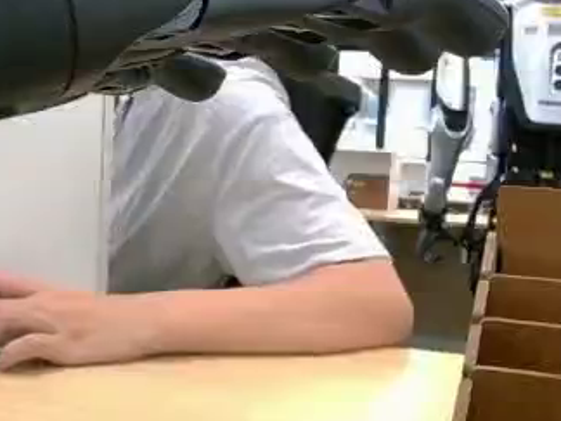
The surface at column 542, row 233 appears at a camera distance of 22.9 cm.
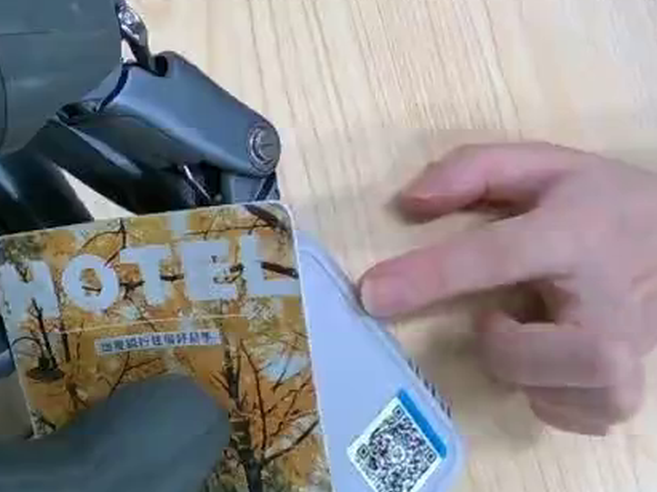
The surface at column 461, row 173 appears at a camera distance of 24.9 cm.
